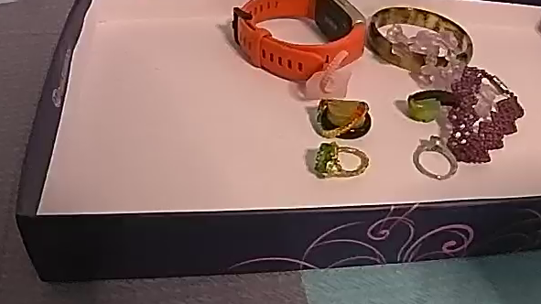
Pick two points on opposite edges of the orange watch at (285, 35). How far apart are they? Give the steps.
Physical size: about 6.6 cm
Opposite edges: (234, 39), (366, 31)
Size in the image = sqrt((366 - 234)^2 + (39 - 31)^2) = 132 px
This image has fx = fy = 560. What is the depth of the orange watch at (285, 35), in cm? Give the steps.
Distance from the camera = focal length * physical size / size in the image = 560 * 6.6 / 132 = 28.0 cm
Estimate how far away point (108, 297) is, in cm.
17.9
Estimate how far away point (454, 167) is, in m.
0.228
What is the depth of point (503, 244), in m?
0.190
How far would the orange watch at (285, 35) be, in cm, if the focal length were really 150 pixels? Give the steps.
Distance from the camera = focal length * physical size / size in the image = 150 * 6.6 / 132 = 7.5 cm
